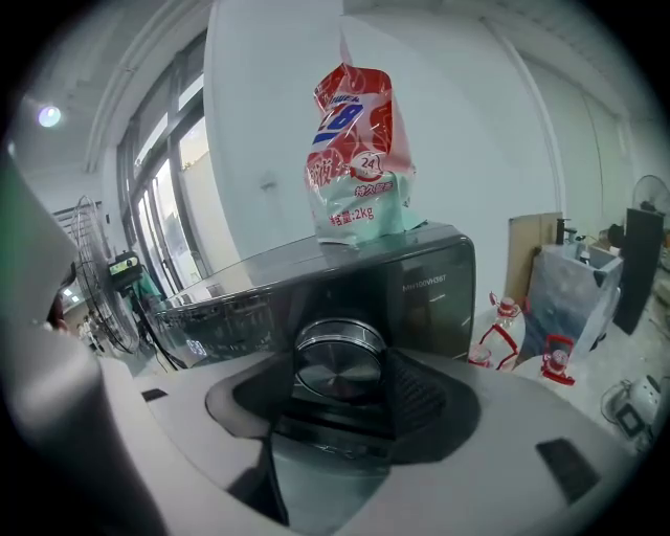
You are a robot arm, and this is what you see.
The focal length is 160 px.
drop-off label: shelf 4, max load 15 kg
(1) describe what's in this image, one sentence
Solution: A wide-angle wrist view of a gripper in front of a dark appliance with a round silver knob and a red and pale green 2kg bag on top, in a white-walled room with fans, windows and clear plastic bottles with red caps.
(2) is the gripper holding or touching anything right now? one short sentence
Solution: It looks to be at the round silver knob on the front of the dark machine.
(3) I want to know how far the dial at 338,360 is from the camera. Give it in inches. Tell me briefly.
Solution: I'd say 3.2 inches.
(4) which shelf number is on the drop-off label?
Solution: The label says shelf 4.
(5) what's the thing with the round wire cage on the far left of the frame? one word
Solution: Fan
(6) Please compute the straight-line distance between the point at 356,358 and the dial at 338,360. Give it in inches. Tell me briefly.
Solution: I'd say 0.4 inches.
